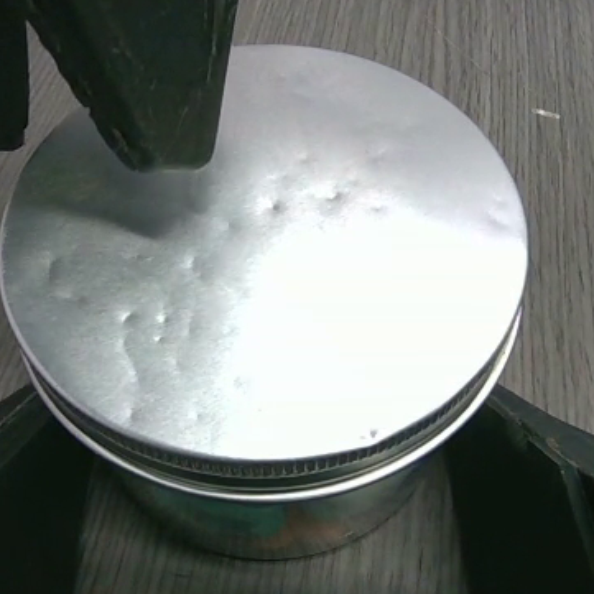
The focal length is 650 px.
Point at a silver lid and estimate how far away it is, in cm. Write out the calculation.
Pixel: (292, 308)
Edge pixels: (31, 368), (508, 174)
Size in the image = √((508 - 31)² + (368 - 174)²) = 515 px
Physical size ≈ 7.7 cm
Distance from the camera = focal length × physical size / size in the image = 650 × 7.7 / 515 = 9.7 cm
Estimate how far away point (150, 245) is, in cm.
9.6
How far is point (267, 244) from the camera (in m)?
0.10
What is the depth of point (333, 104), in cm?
11.1
